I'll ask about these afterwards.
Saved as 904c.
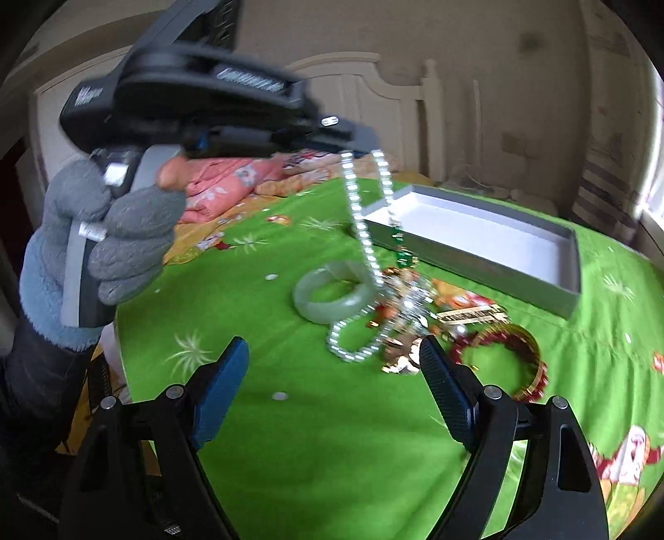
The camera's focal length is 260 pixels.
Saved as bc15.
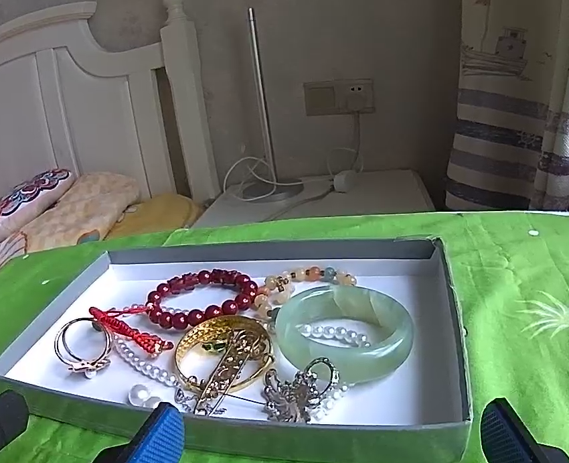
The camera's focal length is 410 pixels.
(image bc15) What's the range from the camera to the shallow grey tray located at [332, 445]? 156 millimeters
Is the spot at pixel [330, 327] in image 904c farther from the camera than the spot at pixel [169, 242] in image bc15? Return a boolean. false
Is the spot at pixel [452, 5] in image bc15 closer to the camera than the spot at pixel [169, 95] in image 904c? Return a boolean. false
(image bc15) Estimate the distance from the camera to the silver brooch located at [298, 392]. 192 millimeters
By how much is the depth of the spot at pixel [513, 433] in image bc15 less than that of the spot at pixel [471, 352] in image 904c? 92 millimeters
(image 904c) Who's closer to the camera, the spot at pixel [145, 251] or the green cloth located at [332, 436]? the spot at pixel [145, 251]
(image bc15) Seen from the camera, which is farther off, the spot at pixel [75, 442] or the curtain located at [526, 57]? the curtain located at [526, 57]
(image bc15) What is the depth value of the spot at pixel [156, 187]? 1146 millimeters
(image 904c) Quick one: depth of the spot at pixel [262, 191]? 1169 millimeters
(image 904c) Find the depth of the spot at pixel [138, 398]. 167 millimeters
